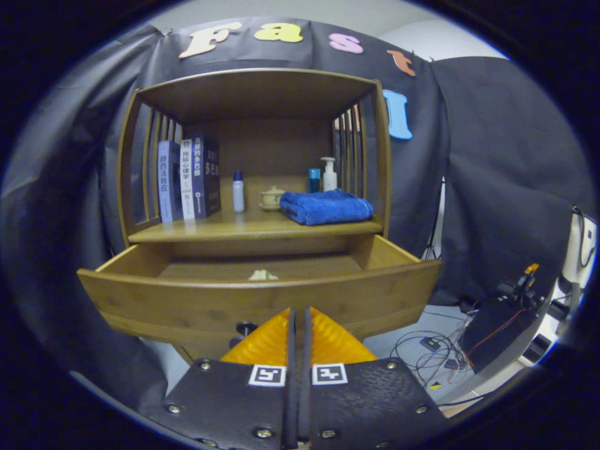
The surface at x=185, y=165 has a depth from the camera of 48 cm.
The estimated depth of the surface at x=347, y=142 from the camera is 56 cm.
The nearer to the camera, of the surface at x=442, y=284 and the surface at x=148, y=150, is the surface at x=148, y=150.
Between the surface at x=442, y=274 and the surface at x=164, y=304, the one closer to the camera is the surface at x=164, y=304.
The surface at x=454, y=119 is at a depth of 79 cm.
